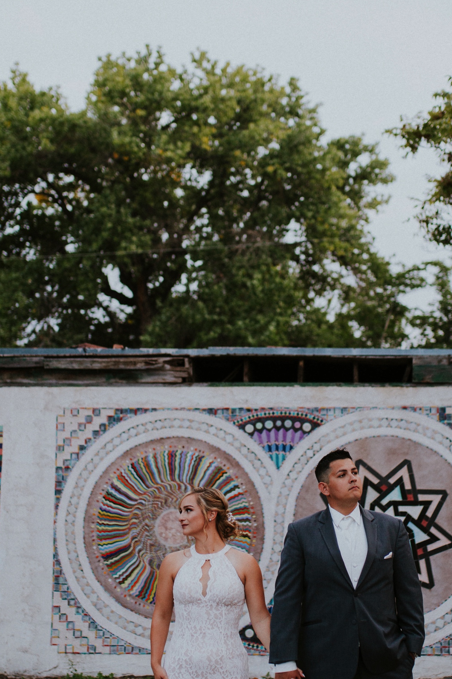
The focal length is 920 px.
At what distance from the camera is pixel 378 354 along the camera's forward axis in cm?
823

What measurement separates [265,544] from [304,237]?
14.6 meters

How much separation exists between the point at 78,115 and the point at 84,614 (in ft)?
45.6

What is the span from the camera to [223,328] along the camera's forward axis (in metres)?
19.7

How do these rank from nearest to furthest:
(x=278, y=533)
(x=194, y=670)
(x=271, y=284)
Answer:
1. (x=194, y=670)
2. (x=278, y=533)
3. (x=271, y=284)

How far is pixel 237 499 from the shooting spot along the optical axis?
8.40 metres

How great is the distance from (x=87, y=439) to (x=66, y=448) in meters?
0.21

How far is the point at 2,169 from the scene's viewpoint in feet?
65.3

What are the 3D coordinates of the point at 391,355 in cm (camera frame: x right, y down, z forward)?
(150, 15, 826)

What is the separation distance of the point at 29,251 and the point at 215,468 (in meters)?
14.6

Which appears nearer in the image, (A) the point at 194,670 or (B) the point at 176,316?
(A) the point at 194,670

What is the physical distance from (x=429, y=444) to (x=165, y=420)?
2422 millimetres

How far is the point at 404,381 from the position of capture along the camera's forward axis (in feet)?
28.1

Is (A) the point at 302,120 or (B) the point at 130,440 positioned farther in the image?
(A) the point at 302,120

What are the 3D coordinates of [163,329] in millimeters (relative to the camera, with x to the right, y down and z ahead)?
(-1331, -217, 19986)

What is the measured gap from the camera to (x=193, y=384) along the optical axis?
8.58 m

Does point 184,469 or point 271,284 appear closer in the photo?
point 184,469

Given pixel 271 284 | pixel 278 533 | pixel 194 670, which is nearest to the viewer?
pixel 194 670

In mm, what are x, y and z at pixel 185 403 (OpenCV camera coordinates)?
(-369, 588, 8549)

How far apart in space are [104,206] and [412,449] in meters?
13.0

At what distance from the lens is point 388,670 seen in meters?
3.92

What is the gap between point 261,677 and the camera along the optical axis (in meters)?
8.23

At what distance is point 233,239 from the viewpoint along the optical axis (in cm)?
2153
